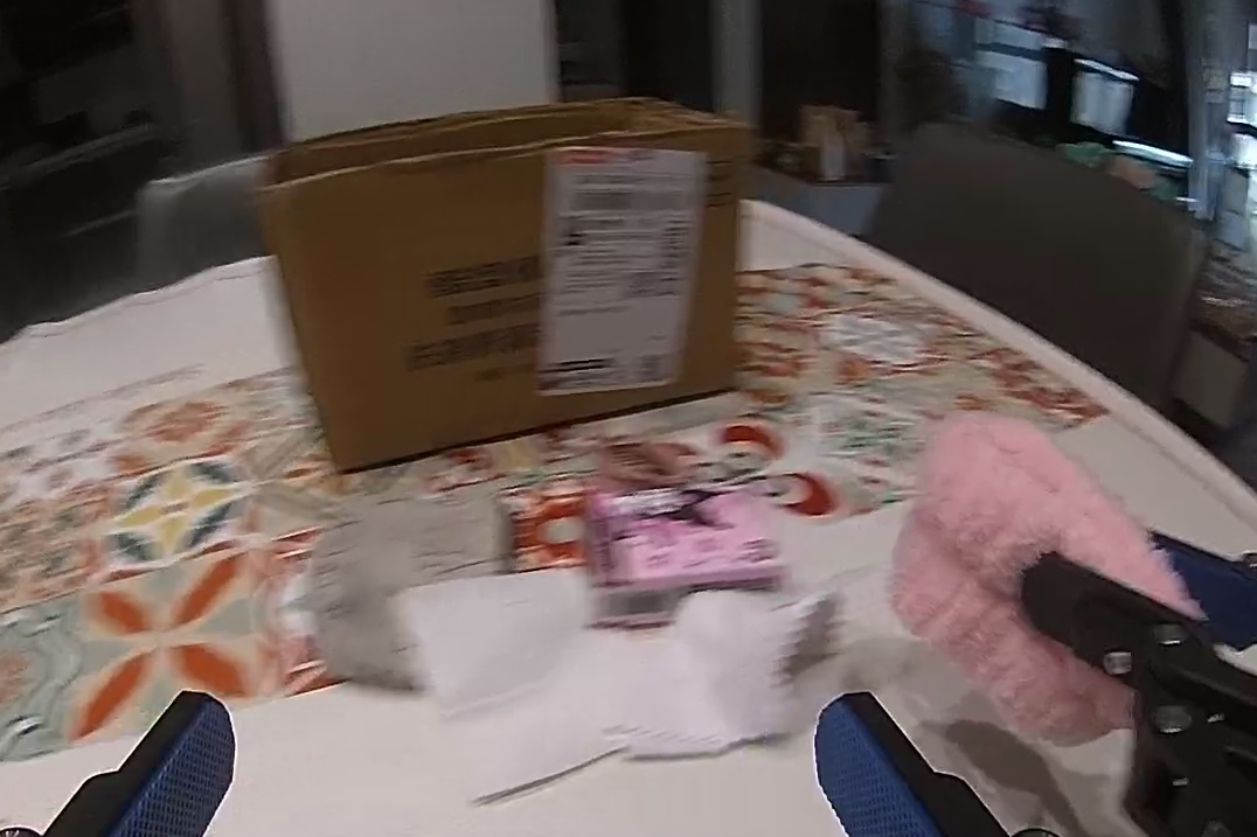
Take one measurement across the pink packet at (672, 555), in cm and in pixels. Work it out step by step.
Actual span: about 7.2 cm
Edge pixels: (584, 555), (779, 555)
Apparent span = 779 - 584 = 195 px
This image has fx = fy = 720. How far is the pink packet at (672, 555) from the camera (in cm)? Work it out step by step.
Depth = focal length * actual span / apparent span = 720 * 7.2 / 195 = 26.6 cm
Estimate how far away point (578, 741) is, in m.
0.23
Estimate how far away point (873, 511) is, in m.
0.30
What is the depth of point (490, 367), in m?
0.34
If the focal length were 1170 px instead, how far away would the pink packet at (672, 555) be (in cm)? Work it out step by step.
Depth = focal length * actual span / apparent span = 1170 * 7.2 / 195 = 43.2 cm
